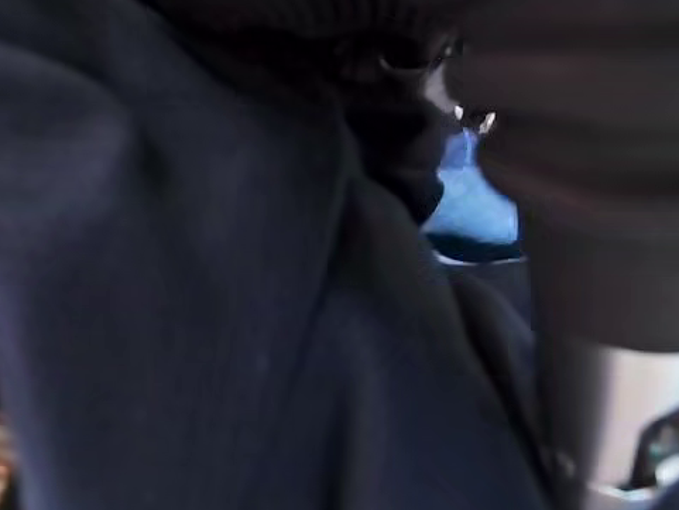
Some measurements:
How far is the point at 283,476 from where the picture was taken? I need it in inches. About 2.7 inches.
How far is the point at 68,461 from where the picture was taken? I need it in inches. About 2.6 inches.
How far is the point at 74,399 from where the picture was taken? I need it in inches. About 3.0 inches.
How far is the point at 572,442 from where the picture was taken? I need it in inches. About 3.7 inches.
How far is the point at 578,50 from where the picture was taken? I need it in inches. About 2.5 inches.
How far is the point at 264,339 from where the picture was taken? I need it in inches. About 3.4 inches.
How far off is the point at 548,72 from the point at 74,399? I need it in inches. About 3.7 inches.
